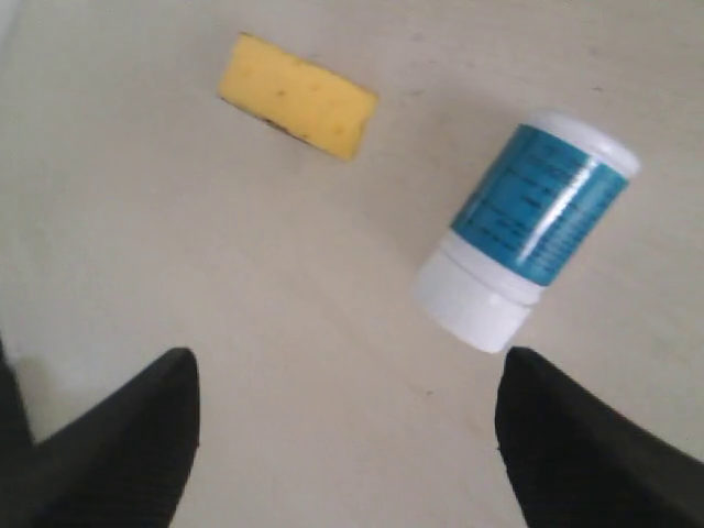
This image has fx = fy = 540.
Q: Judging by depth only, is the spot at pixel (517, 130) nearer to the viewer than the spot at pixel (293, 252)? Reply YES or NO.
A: YES.
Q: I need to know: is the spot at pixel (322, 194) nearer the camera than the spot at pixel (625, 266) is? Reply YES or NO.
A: NO.
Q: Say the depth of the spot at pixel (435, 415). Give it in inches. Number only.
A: 8.1
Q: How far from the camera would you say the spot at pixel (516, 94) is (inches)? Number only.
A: 8.2
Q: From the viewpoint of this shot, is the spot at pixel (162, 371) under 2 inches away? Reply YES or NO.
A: NO.
